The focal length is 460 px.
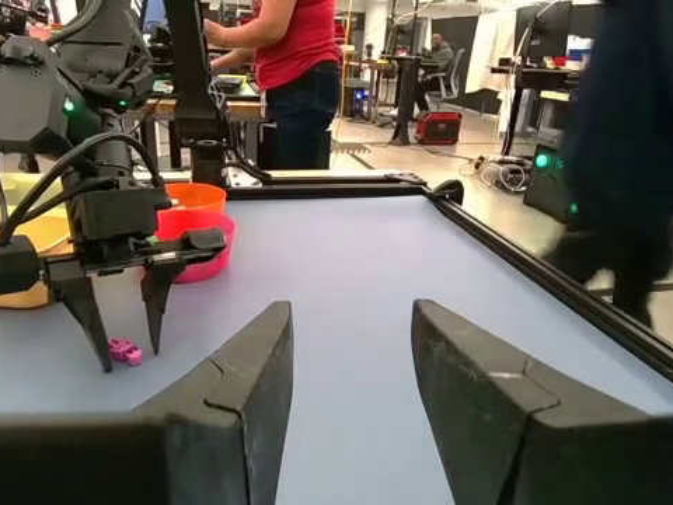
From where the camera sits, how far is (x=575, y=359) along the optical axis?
39.8 centimetres

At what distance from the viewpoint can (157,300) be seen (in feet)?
1.169

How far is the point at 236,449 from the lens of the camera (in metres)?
0.056

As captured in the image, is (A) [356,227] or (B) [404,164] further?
(B) [404,164]

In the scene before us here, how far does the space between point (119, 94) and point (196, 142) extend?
0.353m

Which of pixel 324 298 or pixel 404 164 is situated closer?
pixel 324 298

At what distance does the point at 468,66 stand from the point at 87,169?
191.46 inches

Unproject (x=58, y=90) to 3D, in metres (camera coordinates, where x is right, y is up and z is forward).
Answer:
(-0.181, 0.105, 0.283)

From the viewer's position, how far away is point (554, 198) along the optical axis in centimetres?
320.5

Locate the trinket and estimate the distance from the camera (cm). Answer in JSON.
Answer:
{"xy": [121, 349], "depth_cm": 34.4}

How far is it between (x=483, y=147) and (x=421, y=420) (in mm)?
4825

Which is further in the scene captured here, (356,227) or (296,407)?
(356,227)

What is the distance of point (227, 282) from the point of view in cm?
47.5

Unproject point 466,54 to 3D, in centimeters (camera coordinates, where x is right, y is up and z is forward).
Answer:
(126.6, 195.0, 457.2)

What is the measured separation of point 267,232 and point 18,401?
14.32 inches

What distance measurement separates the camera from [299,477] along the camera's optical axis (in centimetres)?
26.4

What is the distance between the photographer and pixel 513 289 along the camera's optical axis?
1.666 ft

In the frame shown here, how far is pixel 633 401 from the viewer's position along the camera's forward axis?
0.353 metres
